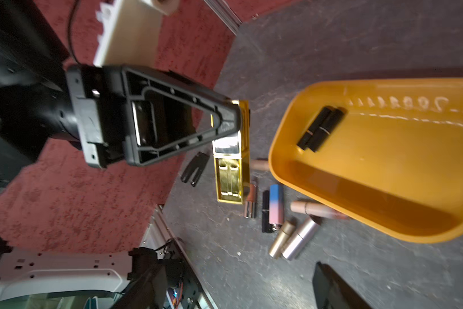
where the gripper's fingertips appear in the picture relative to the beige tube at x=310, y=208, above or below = below
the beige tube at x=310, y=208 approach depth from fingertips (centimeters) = 19.1
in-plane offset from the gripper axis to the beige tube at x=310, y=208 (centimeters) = right: 11.7, then down: 10.8
